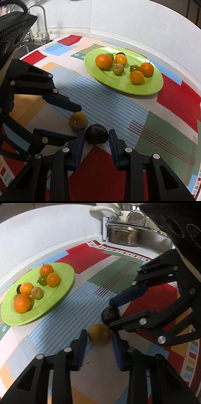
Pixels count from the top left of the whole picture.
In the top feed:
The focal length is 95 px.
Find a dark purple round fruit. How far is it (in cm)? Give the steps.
Pixel: (96, 134)
Edges: (94, 123), (98, 144)
Span in the image = sqrt((98 - 94)^2 + (144 - 123)^2) = 21 px
Real span ≈ 2.7 cm
Depth = focal length * real span / span in the image = 95 * 2.7 / 21 = 12.2 cm
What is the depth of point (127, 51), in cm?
27.4
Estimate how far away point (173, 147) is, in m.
0.12
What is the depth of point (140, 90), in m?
0.17
